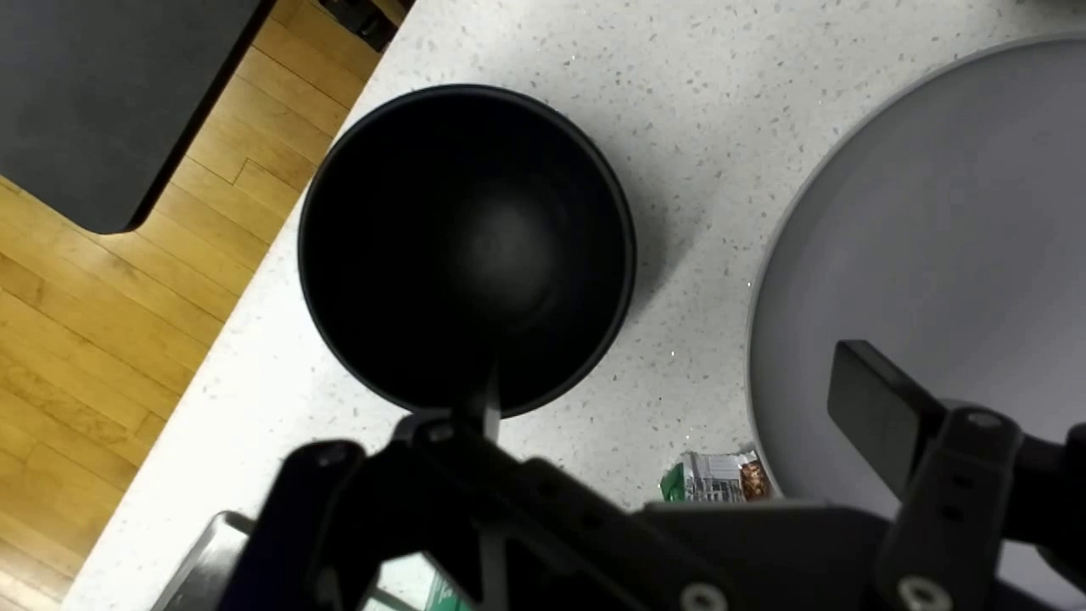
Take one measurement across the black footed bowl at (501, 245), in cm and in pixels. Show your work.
Actual size ≈ 12.1 cm
Edges: (297, 234), (635, 263)
Size in the image = √((635 - 297)² + (263 - 234)²) = 339 px
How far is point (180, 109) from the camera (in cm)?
35.2
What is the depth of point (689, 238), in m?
0.283
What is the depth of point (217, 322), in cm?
119.0
